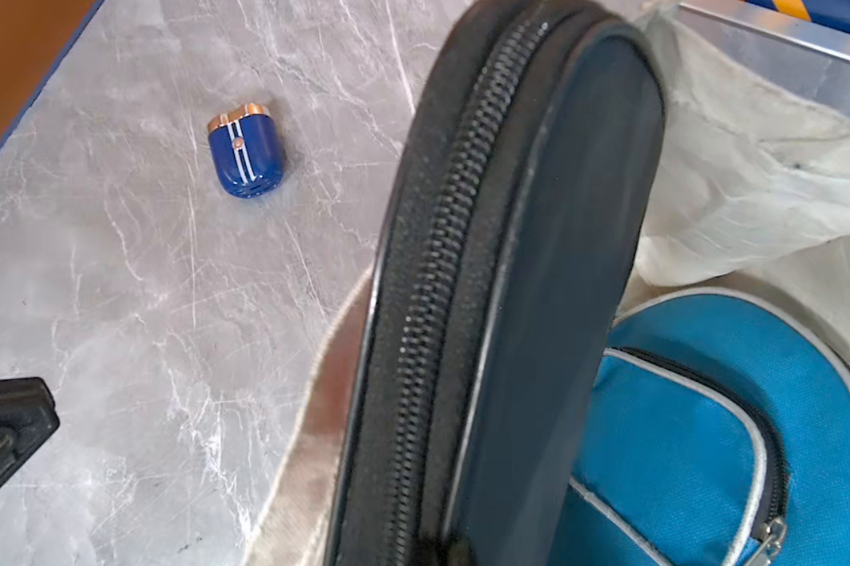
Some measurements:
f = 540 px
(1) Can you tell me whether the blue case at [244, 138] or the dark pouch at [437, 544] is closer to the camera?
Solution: the dark pouch
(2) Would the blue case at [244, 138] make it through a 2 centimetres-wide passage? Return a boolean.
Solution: false
